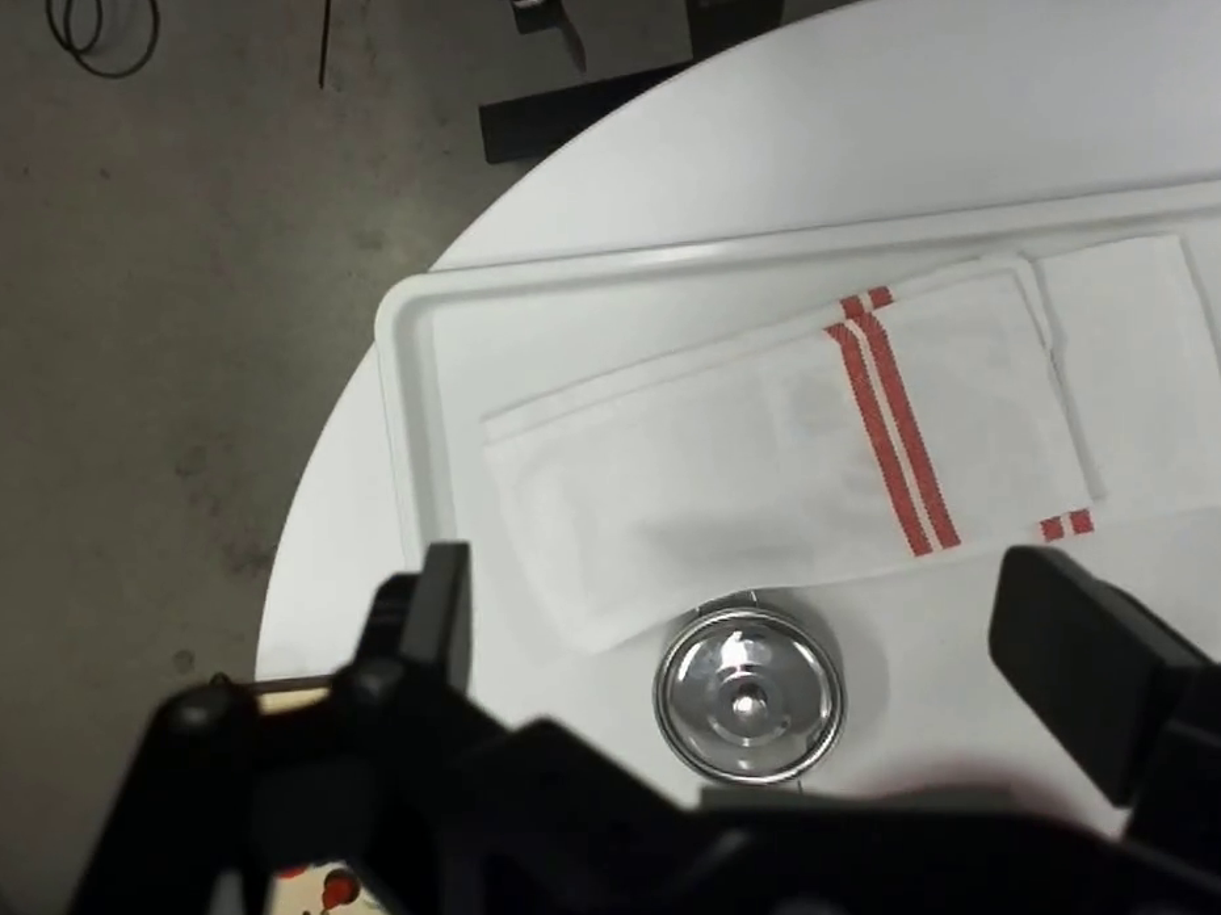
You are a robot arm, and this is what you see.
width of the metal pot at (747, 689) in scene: 9.4 centimetres.
